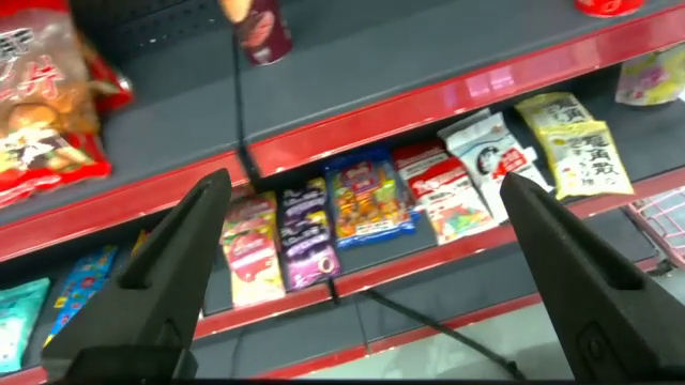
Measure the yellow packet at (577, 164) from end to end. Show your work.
Actual size: about 13.4 cm
Endpoints: (552, 172), (617, 152)
Size in pixels = sqrt((617 - 552)^2 + (172 - 152)^2) = 68 px
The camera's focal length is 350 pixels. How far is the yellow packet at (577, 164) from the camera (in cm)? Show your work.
Distance from the camera = focal length * actual size / size in pixels = 350 * 13.4 / 68 = 69.0 cm
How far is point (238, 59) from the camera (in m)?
0.511
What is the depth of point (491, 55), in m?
0.383
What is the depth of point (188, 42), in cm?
57.1
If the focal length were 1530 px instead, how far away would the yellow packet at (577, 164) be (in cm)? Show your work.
Distance from the camera = focal length * actual size / size in pixels = 1530 * 13.4 / 68 = 301.5 cm
